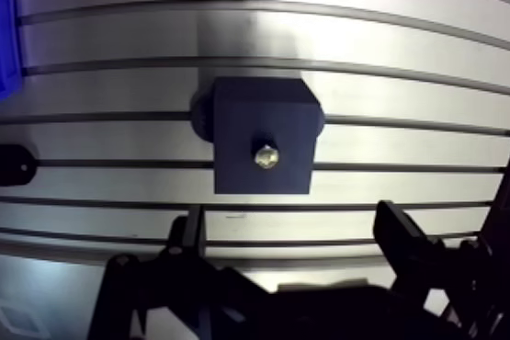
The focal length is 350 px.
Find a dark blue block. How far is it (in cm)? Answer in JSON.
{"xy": [266, 109], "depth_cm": 23.8}
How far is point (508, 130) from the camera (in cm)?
32.2
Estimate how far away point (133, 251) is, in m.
0.397
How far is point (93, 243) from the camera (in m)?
0.394
